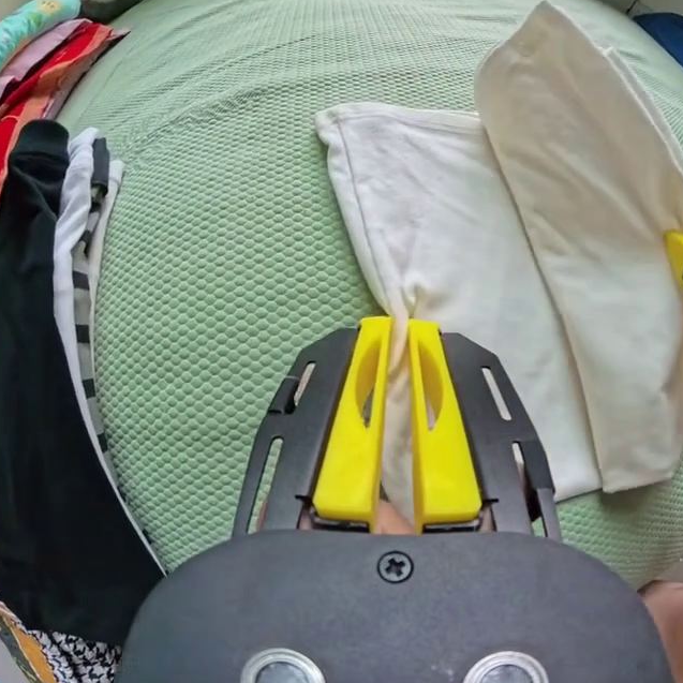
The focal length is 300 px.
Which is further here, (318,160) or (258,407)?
(318,160)

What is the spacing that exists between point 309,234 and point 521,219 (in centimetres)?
15.6

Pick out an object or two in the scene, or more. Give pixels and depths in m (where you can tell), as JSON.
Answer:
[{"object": "green bed", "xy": [247, 74]}, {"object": "black garment", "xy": [21, 375]}, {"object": "white t-shirt", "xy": [440, 246], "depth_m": 0.188}]

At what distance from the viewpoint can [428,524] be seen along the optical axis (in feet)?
0.195

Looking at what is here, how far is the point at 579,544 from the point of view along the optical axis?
13.5cm

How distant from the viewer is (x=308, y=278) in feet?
0.608

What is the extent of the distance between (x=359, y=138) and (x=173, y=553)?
33.3 cm

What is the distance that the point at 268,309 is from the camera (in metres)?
0.183

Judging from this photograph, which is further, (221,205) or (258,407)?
(221,205)

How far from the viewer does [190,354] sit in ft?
0.596

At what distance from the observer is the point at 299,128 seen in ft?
0.683

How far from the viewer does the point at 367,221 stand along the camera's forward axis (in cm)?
18.8

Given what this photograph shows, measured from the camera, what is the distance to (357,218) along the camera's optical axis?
0.186m

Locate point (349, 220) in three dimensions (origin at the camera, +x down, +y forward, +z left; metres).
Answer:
(-0.078, 0.186, -0.003)

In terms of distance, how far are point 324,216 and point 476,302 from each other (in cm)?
11.7

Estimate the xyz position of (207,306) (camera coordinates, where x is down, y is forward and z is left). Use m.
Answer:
(-0.022, 0.186, 0.086)

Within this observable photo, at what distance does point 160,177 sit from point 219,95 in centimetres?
10.5

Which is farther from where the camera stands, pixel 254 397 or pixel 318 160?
pixel 318 160
